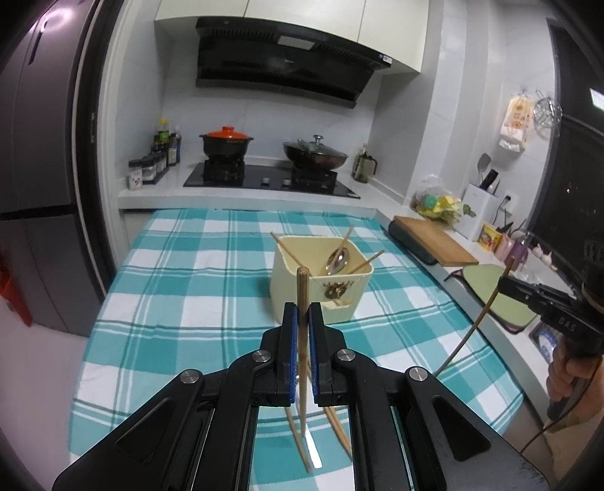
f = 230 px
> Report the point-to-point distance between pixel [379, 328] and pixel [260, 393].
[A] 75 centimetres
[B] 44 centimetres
[B]
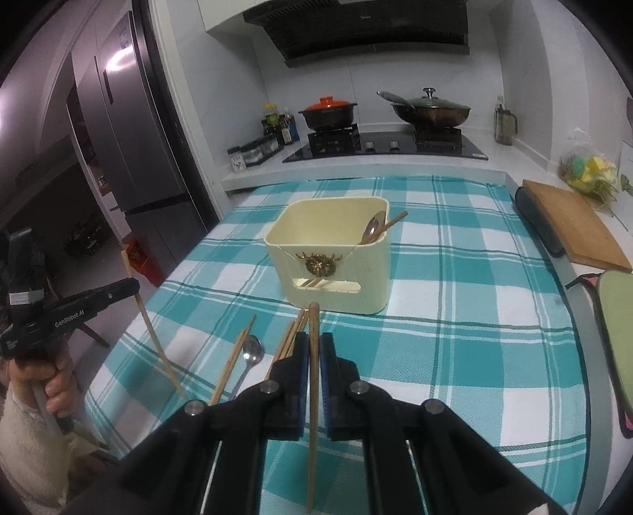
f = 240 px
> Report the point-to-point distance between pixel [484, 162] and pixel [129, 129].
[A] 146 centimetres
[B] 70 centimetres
[A]
